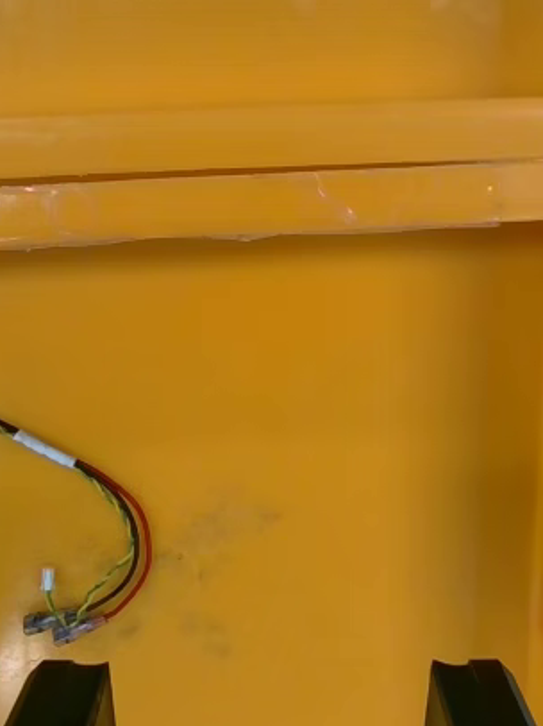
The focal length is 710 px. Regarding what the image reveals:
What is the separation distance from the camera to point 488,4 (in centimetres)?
22.7

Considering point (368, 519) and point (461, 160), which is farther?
point (368, 519)

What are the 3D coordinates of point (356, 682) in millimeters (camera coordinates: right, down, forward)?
(35, 133, 297)

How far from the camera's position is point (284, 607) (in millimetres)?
286

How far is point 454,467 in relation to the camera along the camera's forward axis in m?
0.272

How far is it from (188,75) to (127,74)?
0.020 meters

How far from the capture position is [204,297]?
9.89 inches

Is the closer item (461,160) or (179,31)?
(461,160)

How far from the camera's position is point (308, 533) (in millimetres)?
277

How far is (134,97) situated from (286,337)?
0.318 feet

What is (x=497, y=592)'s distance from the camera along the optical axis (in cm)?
28.8

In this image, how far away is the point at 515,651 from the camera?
296 millimetres

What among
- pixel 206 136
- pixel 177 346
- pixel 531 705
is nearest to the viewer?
pixel 206 136

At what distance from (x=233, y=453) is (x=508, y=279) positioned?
4.69 inches

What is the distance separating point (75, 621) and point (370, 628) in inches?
4.67

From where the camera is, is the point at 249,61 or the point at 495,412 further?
the point at 495,412

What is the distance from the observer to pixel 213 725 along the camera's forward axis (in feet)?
0.985

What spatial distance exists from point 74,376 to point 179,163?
11.0 centimetres

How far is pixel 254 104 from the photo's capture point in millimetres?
233

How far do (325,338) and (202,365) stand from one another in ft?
0.150

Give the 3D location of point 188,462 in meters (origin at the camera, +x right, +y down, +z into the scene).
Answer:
(-0.031, 0.037, 0.268)

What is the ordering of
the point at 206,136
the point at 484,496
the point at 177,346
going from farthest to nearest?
the point at 484,496 > the point at 177,346 > the point at 206,136

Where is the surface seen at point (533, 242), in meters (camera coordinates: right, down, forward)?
(0.093, -0.043, 0.249)
